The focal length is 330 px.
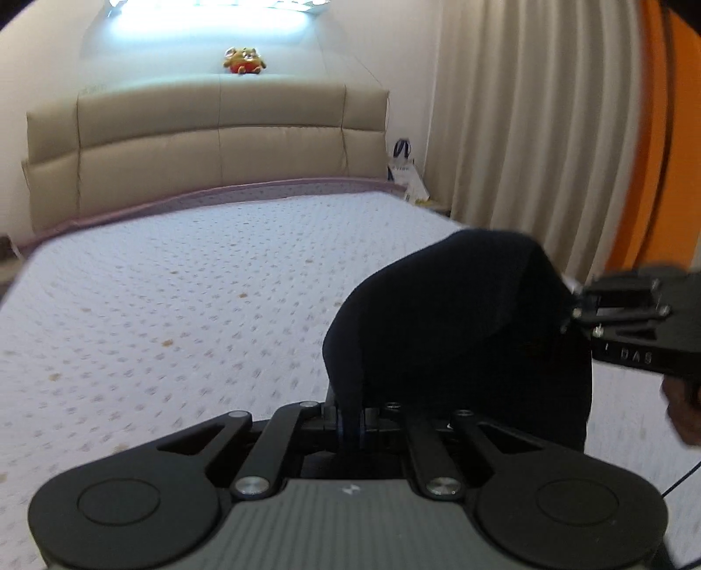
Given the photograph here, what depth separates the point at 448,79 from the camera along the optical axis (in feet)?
5.433

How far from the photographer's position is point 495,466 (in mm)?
65

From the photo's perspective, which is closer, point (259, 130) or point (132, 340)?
point (132, 340)

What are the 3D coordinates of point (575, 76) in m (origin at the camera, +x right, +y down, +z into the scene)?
(1.068, -1.149, 0.975)

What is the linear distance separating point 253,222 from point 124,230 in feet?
1.760

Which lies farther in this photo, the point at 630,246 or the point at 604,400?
the point at 630,246

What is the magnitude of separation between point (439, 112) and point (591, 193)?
3.861ft

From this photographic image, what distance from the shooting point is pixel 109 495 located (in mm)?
46

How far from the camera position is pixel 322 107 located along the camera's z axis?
142.7 cm

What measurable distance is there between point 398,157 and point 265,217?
1306 millimetres

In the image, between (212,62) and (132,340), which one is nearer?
(132,340)

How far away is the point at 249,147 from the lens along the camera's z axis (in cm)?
130.1

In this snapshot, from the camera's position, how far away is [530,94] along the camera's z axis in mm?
1231

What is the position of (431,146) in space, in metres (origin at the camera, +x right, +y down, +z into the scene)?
(0.534, -1.164, 2.021)

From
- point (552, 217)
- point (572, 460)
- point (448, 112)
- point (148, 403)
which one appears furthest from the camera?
point (448, 112)

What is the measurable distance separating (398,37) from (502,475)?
231.0 centimetres

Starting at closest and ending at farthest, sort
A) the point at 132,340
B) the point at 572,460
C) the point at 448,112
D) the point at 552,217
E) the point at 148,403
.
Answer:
the point at 572,460
the point at 148,403
the point at 132,340
the point at 552,217
the point at 448,112

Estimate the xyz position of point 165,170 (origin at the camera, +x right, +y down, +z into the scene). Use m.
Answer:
(-0.813, -0.610, 1.123)

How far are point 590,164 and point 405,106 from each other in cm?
123.7

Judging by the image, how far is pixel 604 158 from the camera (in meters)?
1.051

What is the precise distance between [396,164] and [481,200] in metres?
0.654

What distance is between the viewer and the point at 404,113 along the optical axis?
72.73 inches

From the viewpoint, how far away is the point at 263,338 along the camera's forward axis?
52.2 centimetres
